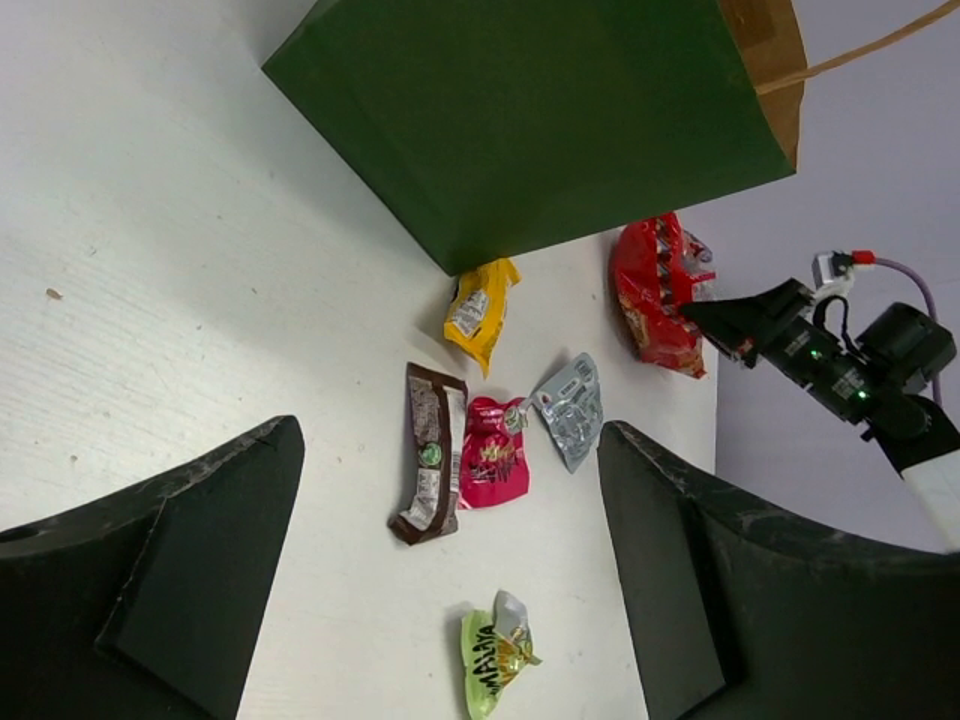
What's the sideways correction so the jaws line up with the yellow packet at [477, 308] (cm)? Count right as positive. 1.1
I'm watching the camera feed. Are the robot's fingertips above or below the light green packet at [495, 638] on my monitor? above
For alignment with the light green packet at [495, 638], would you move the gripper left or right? right
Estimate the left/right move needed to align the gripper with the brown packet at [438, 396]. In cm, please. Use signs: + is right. -1.9
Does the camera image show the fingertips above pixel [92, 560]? yes
